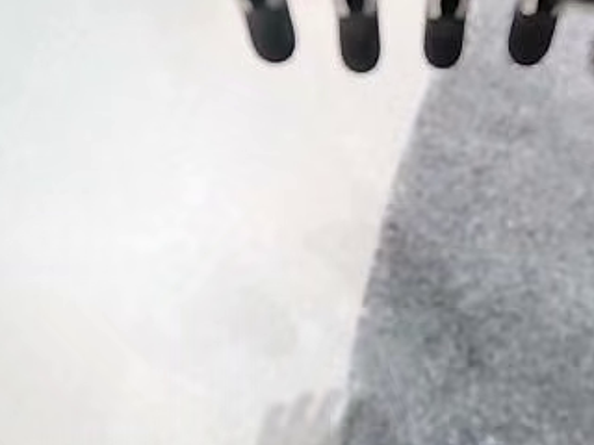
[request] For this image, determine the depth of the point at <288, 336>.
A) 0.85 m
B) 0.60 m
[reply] B) 0.60 m
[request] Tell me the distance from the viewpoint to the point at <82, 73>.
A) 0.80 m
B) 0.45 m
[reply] A) 0.80 m
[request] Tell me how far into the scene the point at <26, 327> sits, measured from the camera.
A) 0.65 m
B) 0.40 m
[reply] A) 0.65 m
